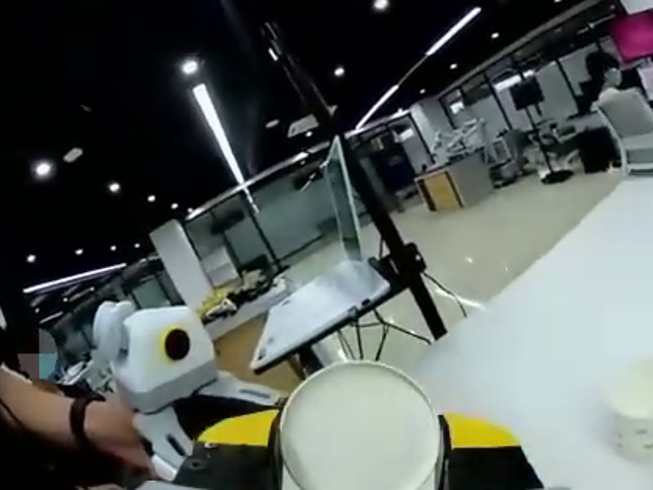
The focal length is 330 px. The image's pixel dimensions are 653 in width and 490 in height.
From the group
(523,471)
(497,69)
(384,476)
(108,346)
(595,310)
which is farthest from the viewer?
(497,69)

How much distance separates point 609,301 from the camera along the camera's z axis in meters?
0.36

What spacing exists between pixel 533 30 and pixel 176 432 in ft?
17.84

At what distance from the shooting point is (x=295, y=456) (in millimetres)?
88

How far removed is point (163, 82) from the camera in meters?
2.43

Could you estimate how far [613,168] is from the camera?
2.36m

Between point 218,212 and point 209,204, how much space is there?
21.4 centimetres

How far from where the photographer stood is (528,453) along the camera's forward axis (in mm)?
246

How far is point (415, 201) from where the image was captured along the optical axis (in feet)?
17.64

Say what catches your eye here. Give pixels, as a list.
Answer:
- stand (324, 301)

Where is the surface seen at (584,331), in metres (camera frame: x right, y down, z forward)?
(0.369, 0.123, 0.354)

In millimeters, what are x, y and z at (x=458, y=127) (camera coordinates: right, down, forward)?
(2120, -1956, 4849)

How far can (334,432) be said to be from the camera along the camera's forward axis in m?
0.09

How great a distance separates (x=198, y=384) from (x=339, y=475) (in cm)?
18.1

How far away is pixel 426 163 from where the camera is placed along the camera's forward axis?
5.09 meters

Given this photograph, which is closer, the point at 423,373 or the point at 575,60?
the point at 423,373

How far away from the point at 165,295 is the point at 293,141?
3194mm

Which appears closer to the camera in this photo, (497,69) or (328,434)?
(328,434)
